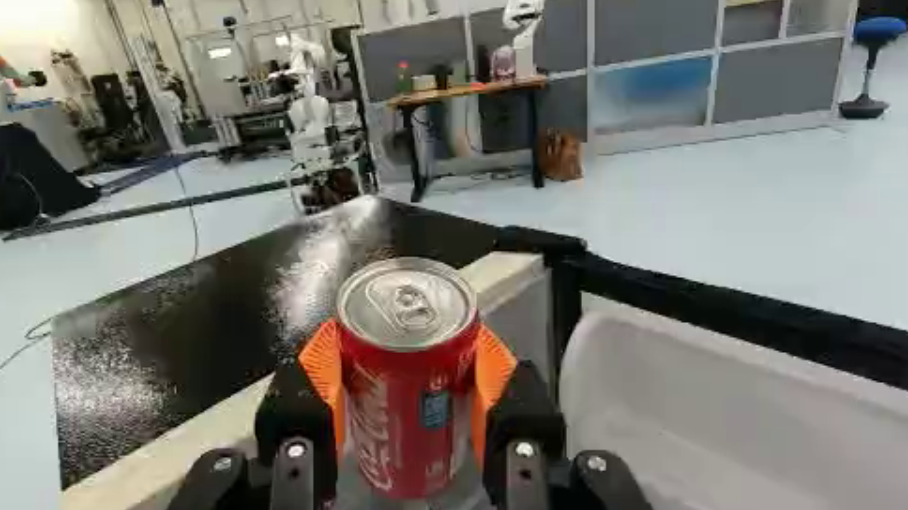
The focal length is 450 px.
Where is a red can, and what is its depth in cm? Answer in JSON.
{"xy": [406, 308], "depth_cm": 17.0}
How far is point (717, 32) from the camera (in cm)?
320.1
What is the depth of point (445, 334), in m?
0.160
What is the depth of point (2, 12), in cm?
585.6
